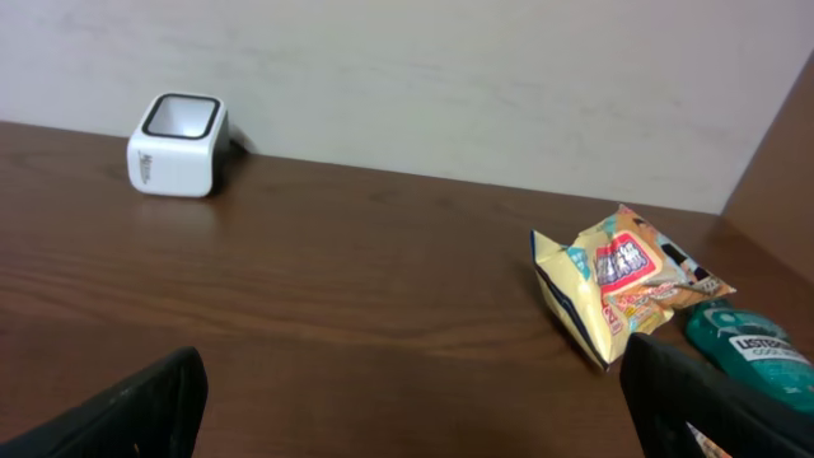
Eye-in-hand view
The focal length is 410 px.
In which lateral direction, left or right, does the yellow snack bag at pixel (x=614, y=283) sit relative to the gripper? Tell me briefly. I'd say right.
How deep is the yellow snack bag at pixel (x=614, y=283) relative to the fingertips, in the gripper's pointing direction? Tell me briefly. I'd say 26.0 centimeters.
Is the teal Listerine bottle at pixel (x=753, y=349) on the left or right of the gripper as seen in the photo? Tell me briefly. Right, no doubt.
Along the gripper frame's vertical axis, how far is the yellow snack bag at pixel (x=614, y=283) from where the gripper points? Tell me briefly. Go 13.7 centimeters down.
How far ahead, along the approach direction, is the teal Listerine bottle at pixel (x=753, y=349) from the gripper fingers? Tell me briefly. Roughly 18.9 centimeters ahead of the tips.
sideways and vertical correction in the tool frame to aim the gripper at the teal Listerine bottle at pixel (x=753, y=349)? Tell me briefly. Go 28.1 centimeters right and 15.5 centimeters down.
